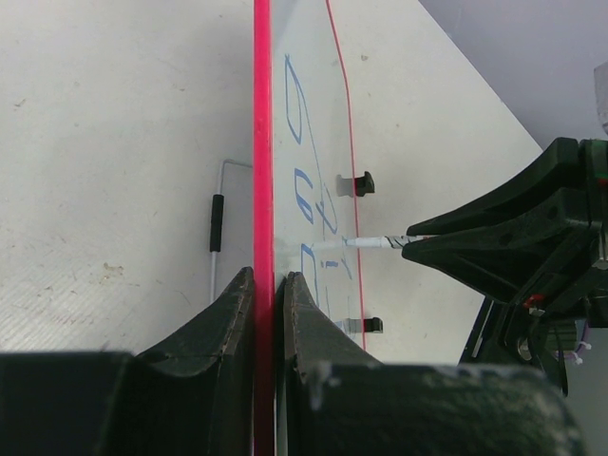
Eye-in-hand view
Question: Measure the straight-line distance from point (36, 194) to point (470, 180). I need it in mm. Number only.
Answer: 515

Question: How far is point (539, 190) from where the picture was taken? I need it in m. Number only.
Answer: 0.242

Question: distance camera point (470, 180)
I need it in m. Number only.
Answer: 0.578

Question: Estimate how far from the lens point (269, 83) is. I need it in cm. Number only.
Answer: 14.5

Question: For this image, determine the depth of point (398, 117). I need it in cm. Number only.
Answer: 53.6

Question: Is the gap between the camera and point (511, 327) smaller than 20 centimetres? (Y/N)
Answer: N

